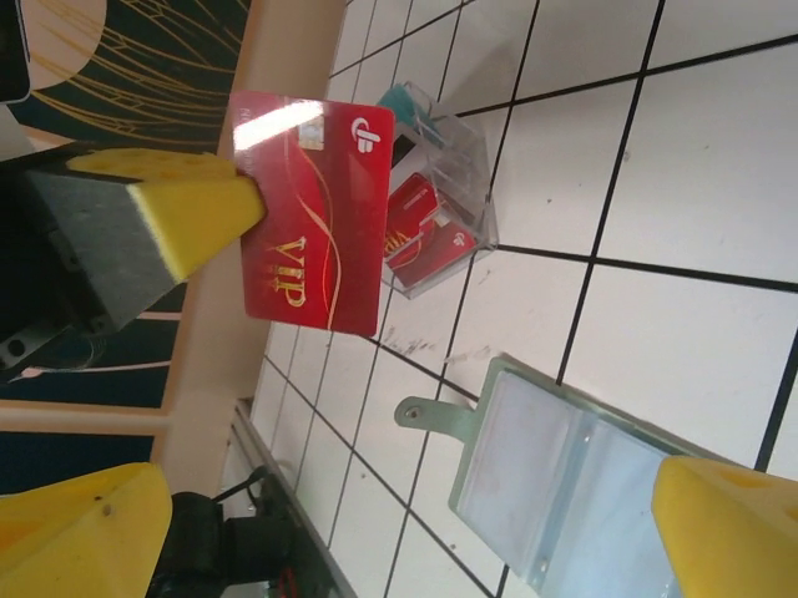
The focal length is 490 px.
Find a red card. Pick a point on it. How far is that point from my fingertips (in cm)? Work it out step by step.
Where the fingertips would meet: at (409, 485), depth: about 9.3 cm
Red card: at (313, 212), depth: about 17.1 cm
Forward = object depth - fingertip depth = 17.1 - 9.3 = 7.8 cm
Right of the fingertips: about -3.2 cm
Down from the fingertips: about -6.6 cm
Distance = sqrt(forward^2 + right^2 + down^2) = sqrt(7.8^2 + (-3.2)^2 + (-6.6)^2) = 10.7 cm
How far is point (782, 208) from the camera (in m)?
0.19
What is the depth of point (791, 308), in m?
0.18
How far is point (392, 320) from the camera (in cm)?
42.6
